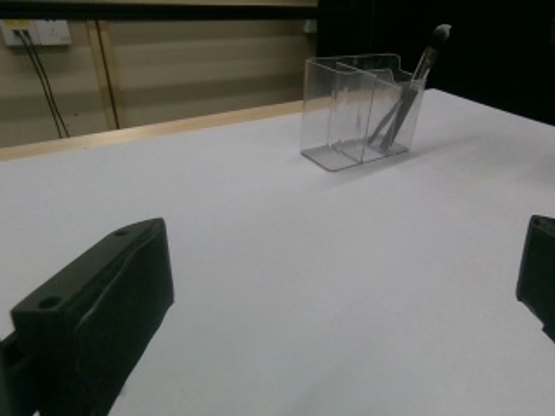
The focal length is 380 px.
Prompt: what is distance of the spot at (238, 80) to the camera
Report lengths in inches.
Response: Roughly 67 inches.

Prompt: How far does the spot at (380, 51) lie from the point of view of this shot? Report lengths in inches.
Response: The spot at (380, 51) sits about 54 inches away.

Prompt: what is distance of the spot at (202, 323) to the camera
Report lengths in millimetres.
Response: About 217 millimetres from the camera.

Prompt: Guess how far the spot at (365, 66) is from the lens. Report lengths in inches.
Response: 16 inches.

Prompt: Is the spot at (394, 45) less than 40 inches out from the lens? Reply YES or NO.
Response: NO

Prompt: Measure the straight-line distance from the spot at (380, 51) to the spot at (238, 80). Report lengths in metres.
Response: That's roughly 0.65 metres.

